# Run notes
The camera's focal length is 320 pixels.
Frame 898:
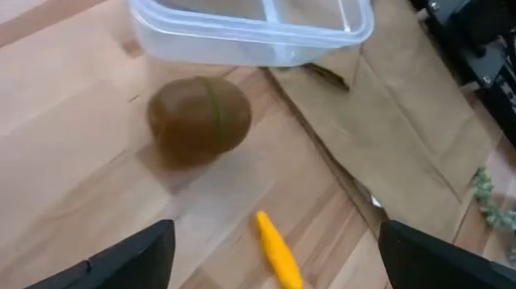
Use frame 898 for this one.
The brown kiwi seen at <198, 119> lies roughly 10 cm from the fingertips.
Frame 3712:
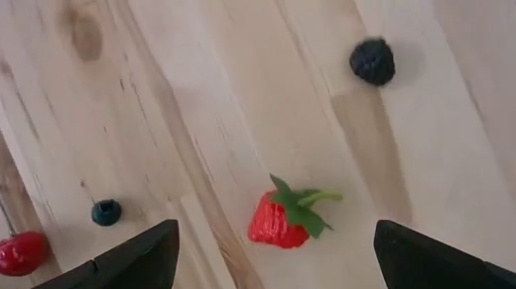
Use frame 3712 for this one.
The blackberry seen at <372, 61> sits 12 cm from the gripper's fingertips.
